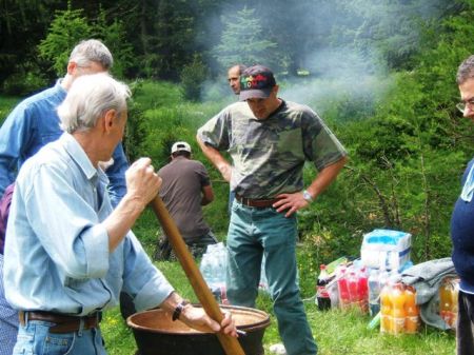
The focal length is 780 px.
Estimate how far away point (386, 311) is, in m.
6.066
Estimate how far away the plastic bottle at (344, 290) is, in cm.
660.5
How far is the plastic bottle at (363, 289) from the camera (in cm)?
657.0
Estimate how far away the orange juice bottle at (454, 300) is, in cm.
591.4
